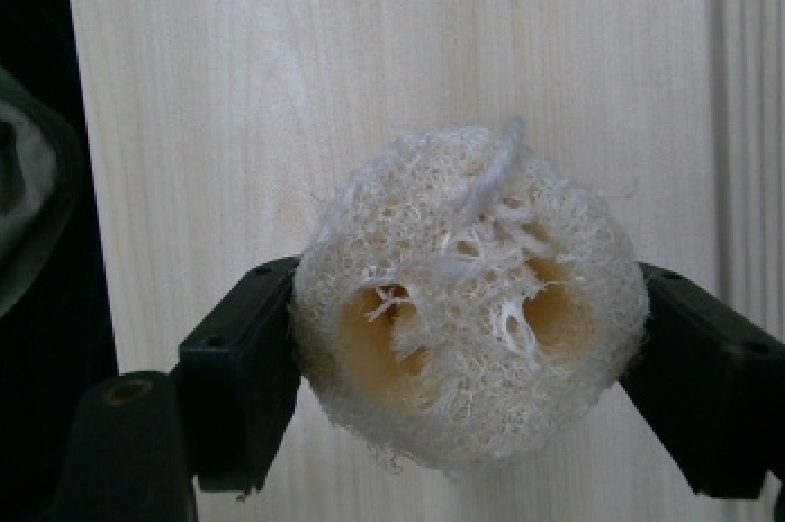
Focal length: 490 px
What's the loofah sponge's width? Measure in centimeters.
Answer: The loofah sponge measures 4.9 centimetres across.
